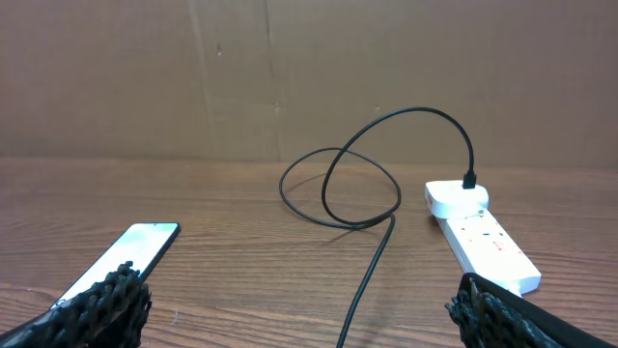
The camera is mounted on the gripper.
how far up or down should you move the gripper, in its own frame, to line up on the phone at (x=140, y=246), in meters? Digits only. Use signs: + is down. 0.185
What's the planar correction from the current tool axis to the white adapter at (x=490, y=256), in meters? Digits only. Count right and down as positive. [0.195, 0.148]
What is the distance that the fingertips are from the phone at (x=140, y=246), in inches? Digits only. 15.1
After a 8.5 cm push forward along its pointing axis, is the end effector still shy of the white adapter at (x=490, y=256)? yes
